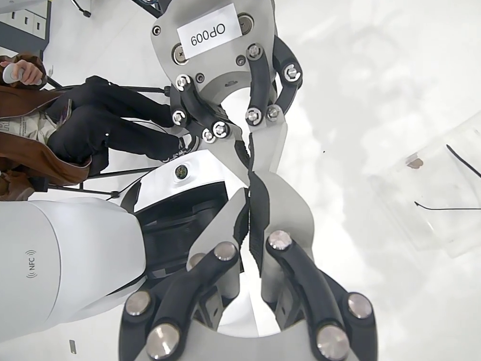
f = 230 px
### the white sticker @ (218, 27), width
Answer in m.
0.018 meters or so.

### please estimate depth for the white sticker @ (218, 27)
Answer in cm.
12.1 centimeters, roughly.

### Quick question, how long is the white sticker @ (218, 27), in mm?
34 millimeters, roughly.

